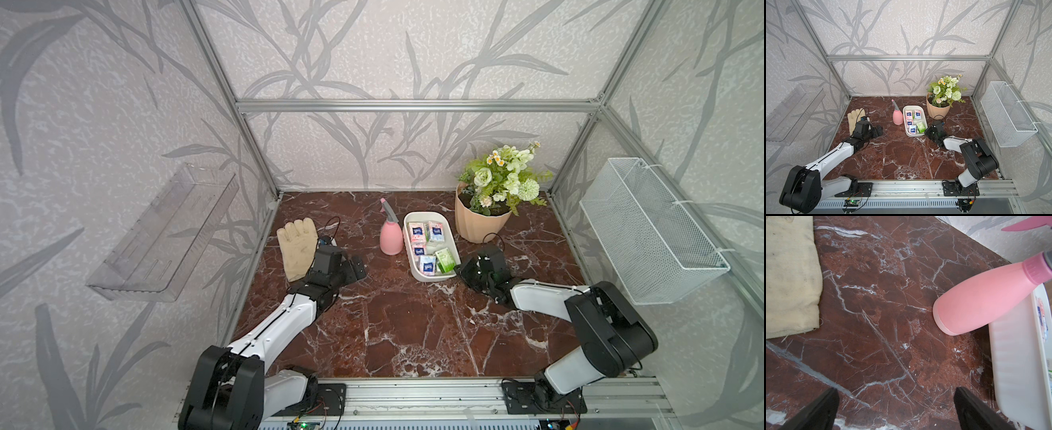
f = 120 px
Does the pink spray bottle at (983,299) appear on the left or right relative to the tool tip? right
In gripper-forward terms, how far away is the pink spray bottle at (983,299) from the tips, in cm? 9.4 cm
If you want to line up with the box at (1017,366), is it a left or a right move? right
